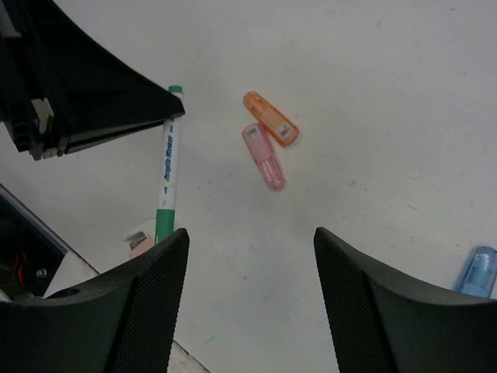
### Moving forward 40 cm along where it's aimed, does the hand stay short of the pink-capped pen?
no

